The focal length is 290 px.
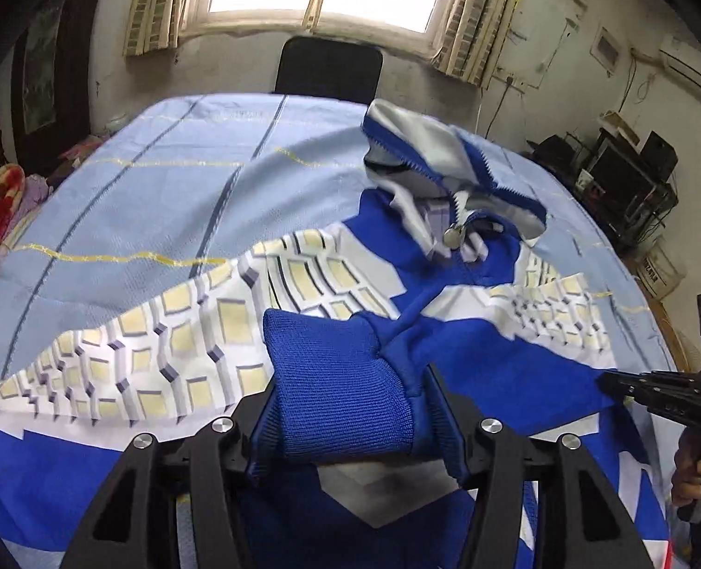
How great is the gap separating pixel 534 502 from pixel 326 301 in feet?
0.598

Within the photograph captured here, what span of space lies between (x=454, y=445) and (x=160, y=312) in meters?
0.171

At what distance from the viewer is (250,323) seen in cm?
14.8

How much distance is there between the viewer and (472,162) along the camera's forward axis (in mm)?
240

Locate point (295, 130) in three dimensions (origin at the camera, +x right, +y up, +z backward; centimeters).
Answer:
(-8.1, 22.6, -37.0)

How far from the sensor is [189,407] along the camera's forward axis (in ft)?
0.371

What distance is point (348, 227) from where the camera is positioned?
0.711 feet

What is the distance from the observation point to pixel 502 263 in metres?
0.230

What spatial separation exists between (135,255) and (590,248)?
0.625m

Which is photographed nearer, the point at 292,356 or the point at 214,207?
the point at 292,356

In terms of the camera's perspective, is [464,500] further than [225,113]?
No

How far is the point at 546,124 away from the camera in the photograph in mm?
1155

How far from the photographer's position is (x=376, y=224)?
227 mm

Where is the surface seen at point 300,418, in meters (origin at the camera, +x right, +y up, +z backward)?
(-0.020, -0.051, -0.100)

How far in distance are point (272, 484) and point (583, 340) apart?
280 mm

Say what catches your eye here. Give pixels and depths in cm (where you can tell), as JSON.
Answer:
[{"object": "blue ribbed cuff", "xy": [337, 381], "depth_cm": 11.6}, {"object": "black chair", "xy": [327, 70], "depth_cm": 96.0}, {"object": "red blanket", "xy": [3, 200]}]

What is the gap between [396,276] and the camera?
20.1cm

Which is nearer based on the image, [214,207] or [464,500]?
[464,500]
